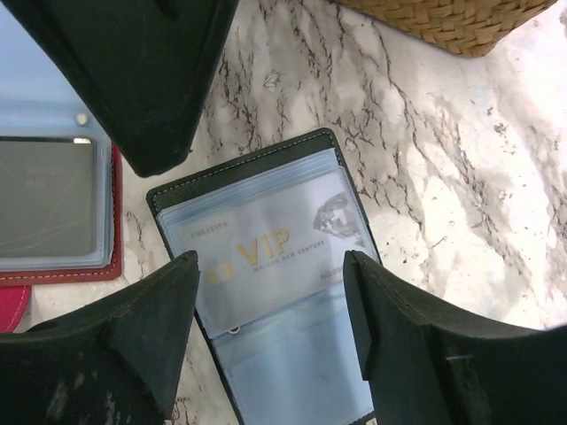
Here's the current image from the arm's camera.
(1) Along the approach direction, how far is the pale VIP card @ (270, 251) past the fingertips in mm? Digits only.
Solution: 18
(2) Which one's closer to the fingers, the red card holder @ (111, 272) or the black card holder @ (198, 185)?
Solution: black card holder
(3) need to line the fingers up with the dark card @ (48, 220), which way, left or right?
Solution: left
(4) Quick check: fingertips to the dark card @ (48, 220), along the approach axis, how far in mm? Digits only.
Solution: 16
